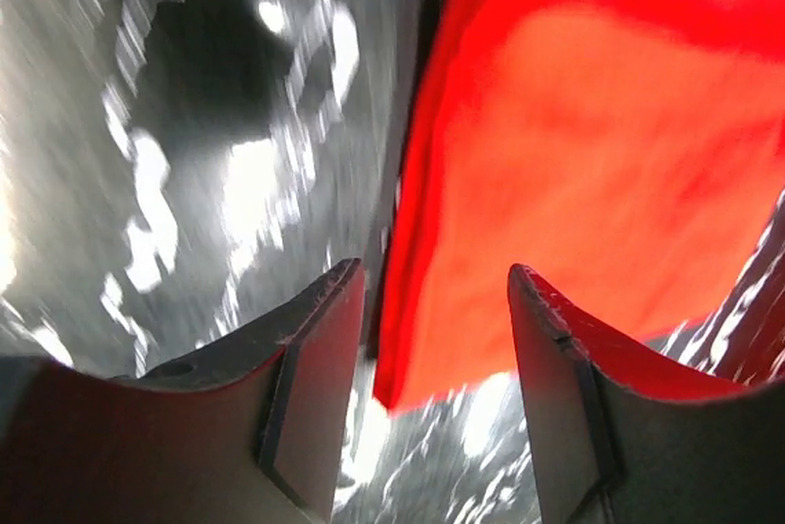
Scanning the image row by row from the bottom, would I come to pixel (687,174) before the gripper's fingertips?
No.

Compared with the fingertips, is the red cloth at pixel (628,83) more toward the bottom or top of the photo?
Top.

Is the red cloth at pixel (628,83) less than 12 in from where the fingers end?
Yes.

